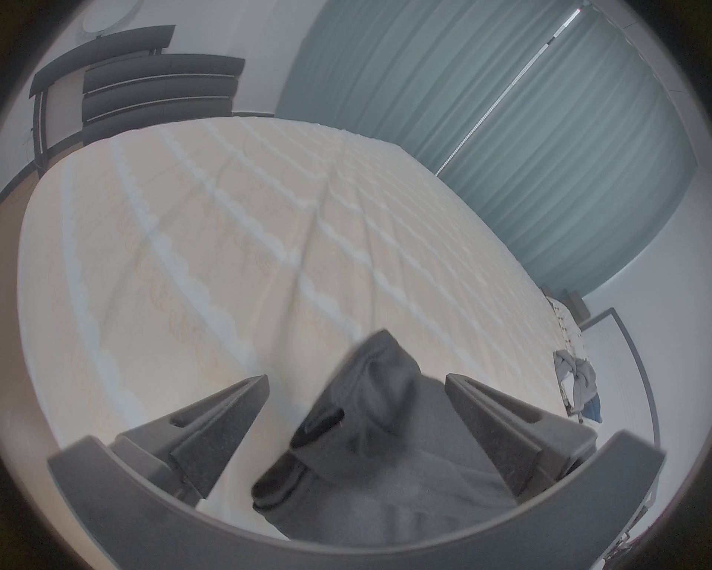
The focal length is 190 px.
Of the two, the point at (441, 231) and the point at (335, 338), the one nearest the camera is the point at (335, 338).
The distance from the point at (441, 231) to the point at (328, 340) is 385mm.
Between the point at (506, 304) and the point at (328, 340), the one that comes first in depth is the point at (328, 340).
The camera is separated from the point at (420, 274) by 258mm.
